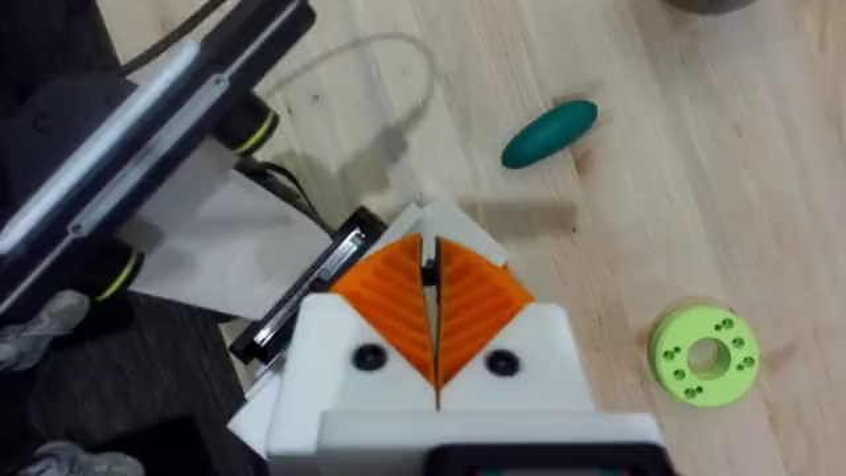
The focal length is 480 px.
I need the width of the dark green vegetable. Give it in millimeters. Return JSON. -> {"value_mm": 35}
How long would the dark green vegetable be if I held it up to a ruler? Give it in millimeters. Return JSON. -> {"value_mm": 92}
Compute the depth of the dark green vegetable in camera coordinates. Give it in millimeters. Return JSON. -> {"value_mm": 406}
